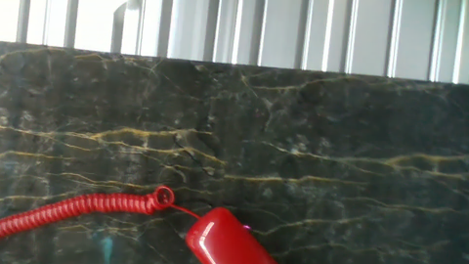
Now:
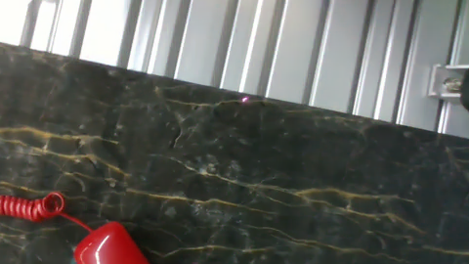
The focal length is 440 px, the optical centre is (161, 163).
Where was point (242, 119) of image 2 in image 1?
[328, 97]
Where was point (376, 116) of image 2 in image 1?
[455, 80]
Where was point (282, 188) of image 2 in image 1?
[372, 158]
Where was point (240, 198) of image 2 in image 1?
[333, 172]
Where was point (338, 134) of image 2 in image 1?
[420, 101]
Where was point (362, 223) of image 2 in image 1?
[450, 183]
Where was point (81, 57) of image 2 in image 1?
[169, 56]
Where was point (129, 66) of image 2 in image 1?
[214, 60]
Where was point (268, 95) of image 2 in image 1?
[350, 71]
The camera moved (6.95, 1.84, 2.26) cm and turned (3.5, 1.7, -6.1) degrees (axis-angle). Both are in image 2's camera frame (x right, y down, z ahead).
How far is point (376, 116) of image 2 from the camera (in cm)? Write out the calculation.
Match in image 1: (455, 80)
Lens distortion: small
With the camera's turn undone = (455, 80) rotated by (-3.5, -1.7, 6.1) degrees = (440, 139)
Shift in x = 440 - 376 = 64 px
Pixels from centre = 440 - 161 = 279 px
Depth = (focal length * move right - pixels from centre * move ahead) / shift = (440 * 6.95 - 279 * 2.26) / 64 = (3058 - 630.54) / 64 = 2427.46 / 64 = 37.9 cm
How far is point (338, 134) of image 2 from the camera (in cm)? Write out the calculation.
Match in image 1: (420, 101)
Lens distortion: small
With the camera's turn undone = (420, 101) rotated by (-3.5, -1.7, 6.1) degrees = (405, 155)
Shift in x = 405 - 338 = 67 px
Pixels from centre = 405 - 161 = 244 px
Depth = (focal length * move right - pixels from centre * move ahead) / shift = (440 * 6.95 - 244 * 2.26) / 67 = (3058 - 551.44) / 67 = 2506.56 / 67 = 37.4 cm
